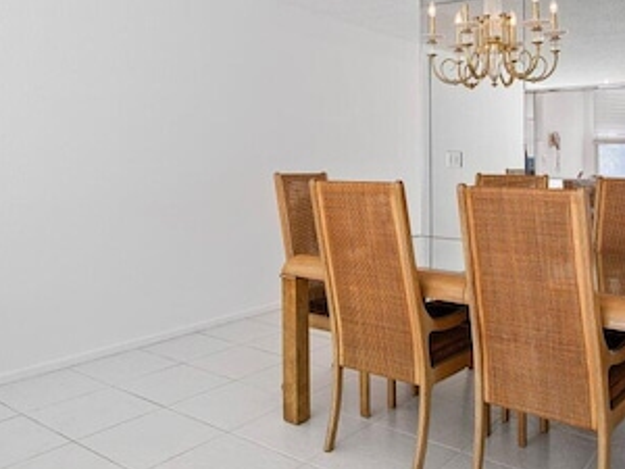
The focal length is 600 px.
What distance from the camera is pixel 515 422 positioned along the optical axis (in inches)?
101

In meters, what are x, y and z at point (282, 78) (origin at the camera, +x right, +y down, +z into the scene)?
(-0.21, -1.18, 4.43)

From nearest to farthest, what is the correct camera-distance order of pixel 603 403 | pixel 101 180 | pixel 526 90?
pixel 603 403 < pixel 101 180 < pixel 526 90

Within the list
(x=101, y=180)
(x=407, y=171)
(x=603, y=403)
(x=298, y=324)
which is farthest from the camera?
(x=407, y=171)

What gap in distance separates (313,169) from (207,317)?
1.36 m

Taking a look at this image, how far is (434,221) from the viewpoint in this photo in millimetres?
4993

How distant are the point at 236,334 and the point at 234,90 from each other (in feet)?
5.34

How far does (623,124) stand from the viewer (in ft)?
12.1

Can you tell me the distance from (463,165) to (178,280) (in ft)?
8.69

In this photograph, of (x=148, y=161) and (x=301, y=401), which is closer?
(x=301, y=401)

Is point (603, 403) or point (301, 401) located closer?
point (603, 403)

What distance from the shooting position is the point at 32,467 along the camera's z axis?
7.99 feet

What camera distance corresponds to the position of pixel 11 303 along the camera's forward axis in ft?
10.8

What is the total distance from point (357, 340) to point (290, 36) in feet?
9.50

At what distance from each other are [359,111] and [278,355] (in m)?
2.32

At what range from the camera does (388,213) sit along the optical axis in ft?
6.58

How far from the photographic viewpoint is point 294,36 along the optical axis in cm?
449

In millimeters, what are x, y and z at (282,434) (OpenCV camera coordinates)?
(-100, 789, 2561)

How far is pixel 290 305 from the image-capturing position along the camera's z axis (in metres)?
2.63

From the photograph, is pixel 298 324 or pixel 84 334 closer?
pixel 298 324

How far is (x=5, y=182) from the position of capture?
3.21 meters

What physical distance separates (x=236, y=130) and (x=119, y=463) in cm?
236

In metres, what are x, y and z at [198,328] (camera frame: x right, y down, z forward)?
(-0.70, 0.58, 4.11)
